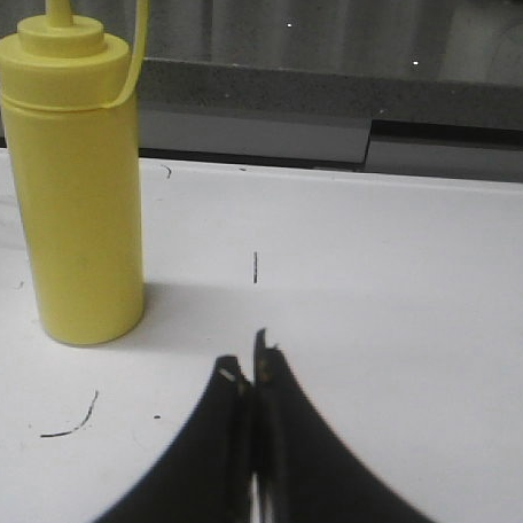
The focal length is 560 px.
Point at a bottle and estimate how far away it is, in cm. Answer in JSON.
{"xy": [76, 181], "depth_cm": 26.6}
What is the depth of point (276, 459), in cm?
7.6
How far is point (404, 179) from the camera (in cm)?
53.8
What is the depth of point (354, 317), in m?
0.37
